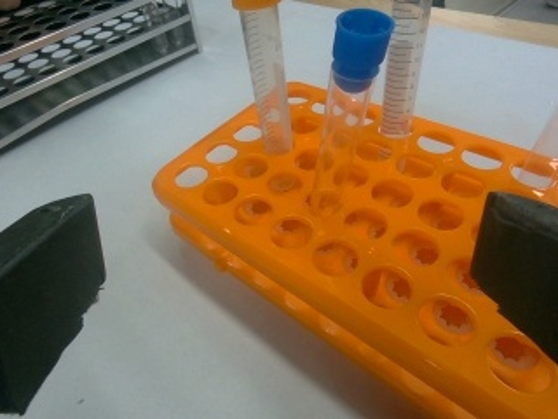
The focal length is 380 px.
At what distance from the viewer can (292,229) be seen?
0.170m

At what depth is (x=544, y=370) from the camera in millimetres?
119

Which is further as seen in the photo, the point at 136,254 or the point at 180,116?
the point at 180,116

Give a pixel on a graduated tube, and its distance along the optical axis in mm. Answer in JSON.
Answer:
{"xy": [403, 70], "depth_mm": 182}

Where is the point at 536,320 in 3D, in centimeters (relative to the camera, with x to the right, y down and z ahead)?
(4.9, 2.1, 7.5)

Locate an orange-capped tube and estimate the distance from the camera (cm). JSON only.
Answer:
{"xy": [265, 79], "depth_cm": 17.7}

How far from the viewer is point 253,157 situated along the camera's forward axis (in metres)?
0.202

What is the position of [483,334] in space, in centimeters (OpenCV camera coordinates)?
(6.7, 4.1, 12.7)

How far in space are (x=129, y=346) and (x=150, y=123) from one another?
0.207m

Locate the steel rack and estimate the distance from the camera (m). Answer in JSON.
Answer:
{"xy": [54, 60], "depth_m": 0.332}

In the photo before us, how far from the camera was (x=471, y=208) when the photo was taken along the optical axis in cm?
16.4

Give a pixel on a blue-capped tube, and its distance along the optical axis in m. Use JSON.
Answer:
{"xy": [347, 96], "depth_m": 0.122}

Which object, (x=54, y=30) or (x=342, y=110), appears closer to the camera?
(x=342, y=110)

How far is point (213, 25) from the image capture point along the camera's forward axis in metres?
0.470

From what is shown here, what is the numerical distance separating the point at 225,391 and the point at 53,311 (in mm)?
119

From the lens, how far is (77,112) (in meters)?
0.353

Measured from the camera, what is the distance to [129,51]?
1.213 feet

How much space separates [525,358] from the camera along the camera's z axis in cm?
12.3

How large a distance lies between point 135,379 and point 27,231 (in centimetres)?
13.2

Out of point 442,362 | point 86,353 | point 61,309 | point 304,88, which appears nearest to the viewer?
point 61,309

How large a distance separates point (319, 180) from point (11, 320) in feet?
0.399
